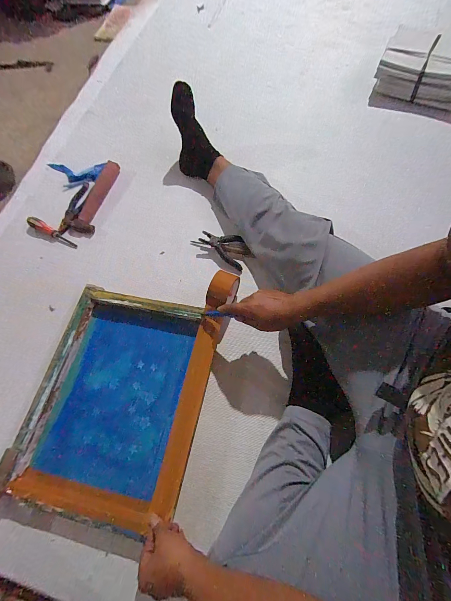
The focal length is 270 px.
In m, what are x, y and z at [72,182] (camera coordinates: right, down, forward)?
(-0.469, -0.363, 0.831)

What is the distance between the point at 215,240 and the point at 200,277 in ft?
0.342

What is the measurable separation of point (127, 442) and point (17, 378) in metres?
0.317

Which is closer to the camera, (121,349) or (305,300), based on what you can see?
(305,300)

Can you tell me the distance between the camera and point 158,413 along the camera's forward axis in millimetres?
604

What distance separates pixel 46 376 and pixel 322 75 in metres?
1.120

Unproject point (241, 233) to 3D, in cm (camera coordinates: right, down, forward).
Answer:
(4.1, -17.2, 69.5)

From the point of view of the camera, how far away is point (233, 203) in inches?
28.63

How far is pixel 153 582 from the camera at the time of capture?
41.3 centimetres

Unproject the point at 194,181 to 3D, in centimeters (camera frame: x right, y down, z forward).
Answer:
(-9.4, -35.9, 81.6)

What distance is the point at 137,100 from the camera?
3.487 feet

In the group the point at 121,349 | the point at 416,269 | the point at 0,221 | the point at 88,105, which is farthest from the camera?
the point at 88,105

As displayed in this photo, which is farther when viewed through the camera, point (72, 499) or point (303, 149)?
point (303, 149)

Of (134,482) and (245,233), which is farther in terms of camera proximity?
(245,233)

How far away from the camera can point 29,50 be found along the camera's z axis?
1.200 metres

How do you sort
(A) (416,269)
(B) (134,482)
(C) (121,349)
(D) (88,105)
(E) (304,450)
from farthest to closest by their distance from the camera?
(D) (88,105) → (C) (121,349) → (B) (134,482) → (E) (304,450) → (A) (416,269)

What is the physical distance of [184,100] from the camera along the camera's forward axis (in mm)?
715

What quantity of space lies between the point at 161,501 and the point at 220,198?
0.717 meters

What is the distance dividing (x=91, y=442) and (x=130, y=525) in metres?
0.175

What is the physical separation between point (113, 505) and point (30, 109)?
4.443ft

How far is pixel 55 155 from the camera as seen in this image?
39.82 inches

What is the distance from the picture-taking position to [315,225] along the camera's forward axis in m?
0.591

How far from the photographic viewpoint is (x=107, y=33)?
3.713 ft
